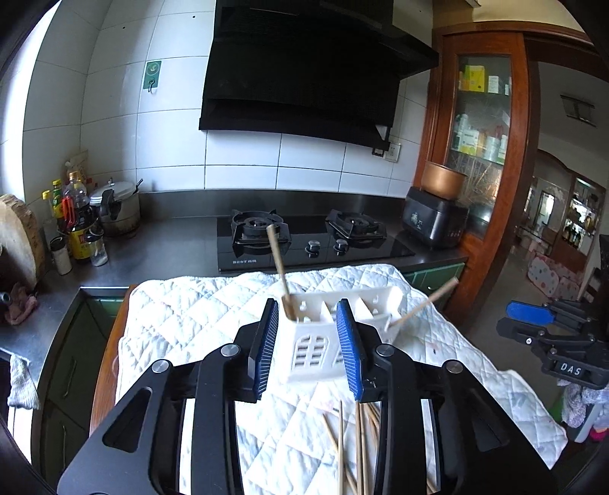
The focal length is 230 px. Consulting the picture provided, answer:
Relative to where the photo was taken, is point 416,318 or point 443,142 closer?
point 416,318

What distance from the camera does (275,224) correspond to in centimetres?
84.8

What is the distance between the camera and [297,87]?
79.2 cm

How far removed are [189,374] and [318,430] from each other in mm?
291

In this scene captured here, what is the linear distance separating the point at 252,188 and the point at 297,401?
0.911 metres

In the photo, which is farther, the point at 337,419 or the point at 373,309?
the point at 373,309

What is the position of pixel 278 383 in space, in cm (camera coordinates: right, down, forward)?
(-4.6, 21.7, 32.5)

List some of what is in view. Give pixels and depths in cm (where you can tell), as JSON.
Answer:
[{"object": "pot", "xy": [121, 213], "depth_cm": 65.7}, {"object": "steel counter", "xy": [164, 248], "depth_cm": 68.0}, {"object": "black gas hob", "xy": [305, 240]}, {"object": "white plastic utensil holder", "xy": [312, 354], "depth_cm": 30.1}, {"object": "black cooker", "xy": [434, 223], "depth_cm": 93.2}, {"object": "quilted white cloth", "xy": [183, 316], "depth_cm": 41.7}]

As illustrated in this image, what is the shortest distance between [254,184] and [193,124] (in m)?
0.391

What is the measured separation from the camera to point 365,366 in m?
0.072

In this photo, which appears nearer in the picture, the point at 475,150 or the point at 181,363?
the point at 181,363

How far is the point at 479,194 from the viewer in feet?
3.188

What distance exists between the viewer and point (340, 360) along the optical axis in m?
0.321

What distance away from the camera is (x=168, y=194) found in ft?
2.849

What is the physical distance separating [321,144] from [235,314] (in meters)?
0.881

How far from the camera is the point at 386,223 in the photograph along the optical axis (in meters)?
1.181

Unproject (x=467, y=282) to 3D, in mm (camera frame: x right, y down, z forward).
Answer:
(836, 188, 1008)

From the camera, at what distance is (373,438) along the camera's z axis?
0.795 ft
